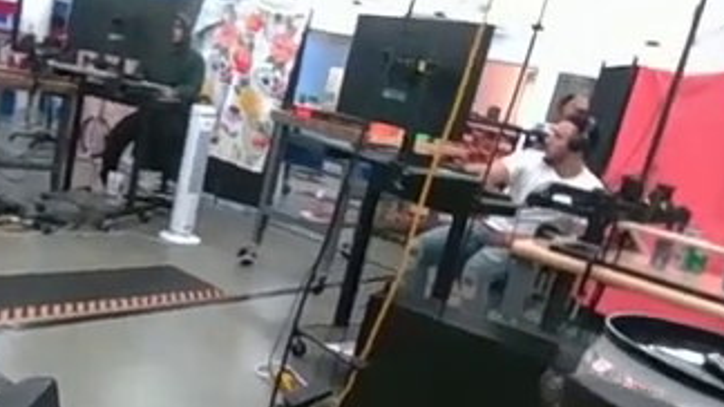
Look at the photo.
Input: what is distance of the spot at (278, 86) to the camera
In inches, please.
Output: 206.5
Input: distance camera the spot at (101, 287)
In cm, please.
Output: 336.9
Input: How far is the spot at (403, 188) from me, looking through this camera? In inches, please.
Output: 110.9
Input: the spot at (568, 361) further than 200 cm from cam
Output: Yes.
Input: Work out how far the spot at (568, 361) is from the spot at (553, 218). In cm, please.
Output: 63.7
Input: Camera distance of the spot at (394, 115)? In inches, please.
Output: 113.3
